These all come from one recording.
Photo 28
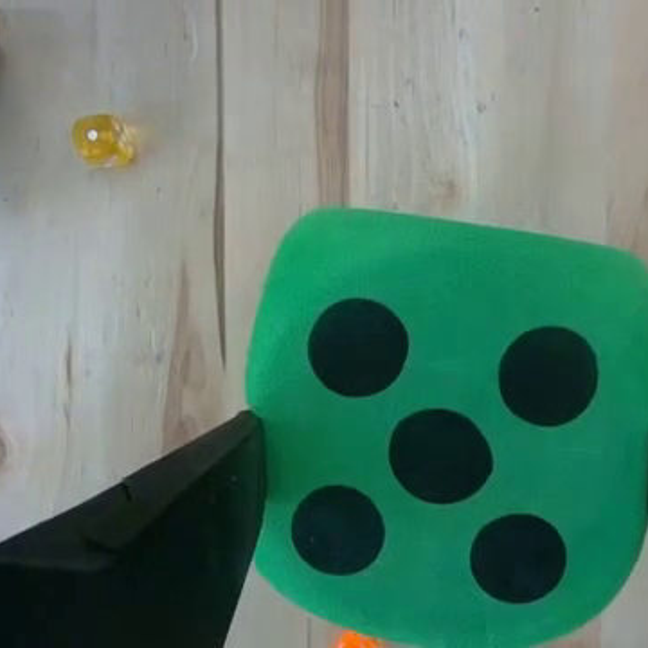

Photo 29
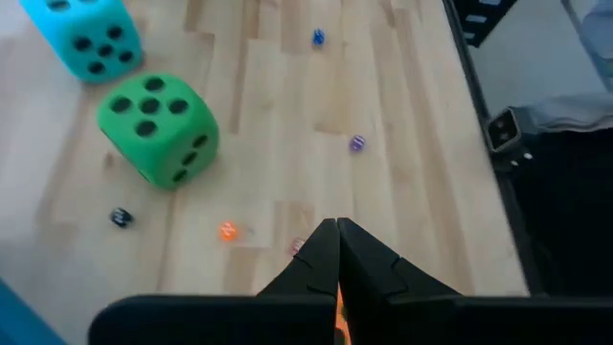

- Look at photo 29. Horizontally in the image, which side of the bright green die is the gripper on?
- right
